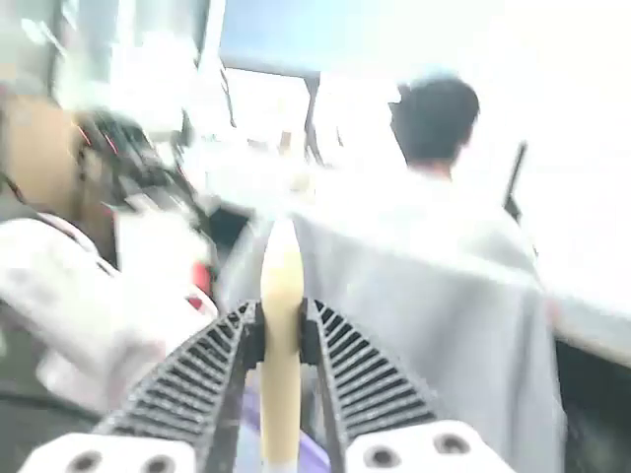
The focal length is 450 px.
The spot at pixel <626, 425> lies at roughly 4.2 feet from the camera.
The spot at pixel <260, 56> lies at roughly 8.8 feet from the camera.
The spot at pixel <453, 364> lies at roughly 2.0 feet from the camera.
The spot at pixel <215, 29> lies at roughly 9.2 feet from the camera.
The spot at pixel <245, 78> lies at roughly 8.1 feet from the camera.
The spot at pixel <481, 55> lies at roughly 6.4 feet from the camera.
